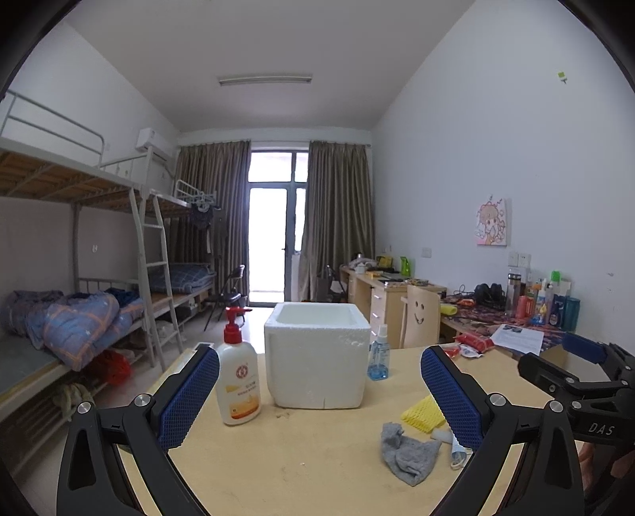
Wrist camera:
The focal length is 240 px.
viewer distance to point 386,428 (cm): 28
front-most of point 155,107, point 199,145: point 155,107
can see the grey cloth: Yes
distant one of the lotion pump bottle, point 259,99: point 259,99
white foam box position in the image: 317,353
